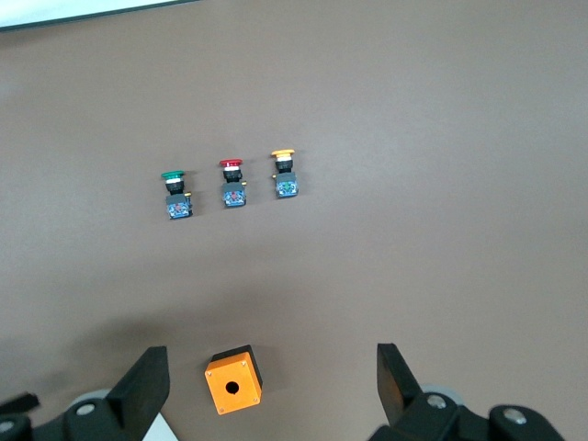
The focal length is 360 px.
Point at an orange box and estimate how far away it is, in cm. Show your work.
Position in the image: (233, 379)
Endpoints: (225, 355), (242, 408)
Size in the image = √((242 − 225)² + (408 − 355)²) = 56 px
Physical size ≈ 8.9 cm
Depth = focal length × physical size / size in the image = 360 × 8.9 / 56 = 57.2 cm
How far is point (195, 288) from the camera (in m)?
0.63
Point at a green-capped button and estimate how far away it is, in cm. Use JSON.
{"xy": [175, 195], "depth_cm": 58.4}
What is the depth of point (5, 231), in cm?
61.4
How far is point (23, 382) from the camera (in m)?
0.64
